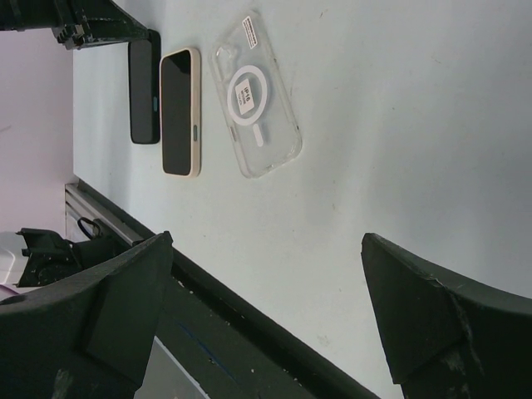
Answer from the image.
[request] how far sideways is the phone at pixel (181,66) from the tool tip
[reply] Should be 10.2 cm to the left.
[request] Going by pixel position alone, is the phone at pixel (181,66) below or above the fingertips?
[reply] In the photo, the phone at pixel (181,66) is above the fingertips.
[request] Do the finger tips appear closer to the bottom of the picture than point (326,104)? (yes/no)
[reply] Yes.
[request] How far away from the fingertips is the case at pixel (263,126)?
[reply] The gap is 17.9 cm.
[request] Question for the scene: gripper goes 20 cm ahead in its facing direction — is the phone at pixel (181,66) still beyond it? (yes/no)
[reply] yes
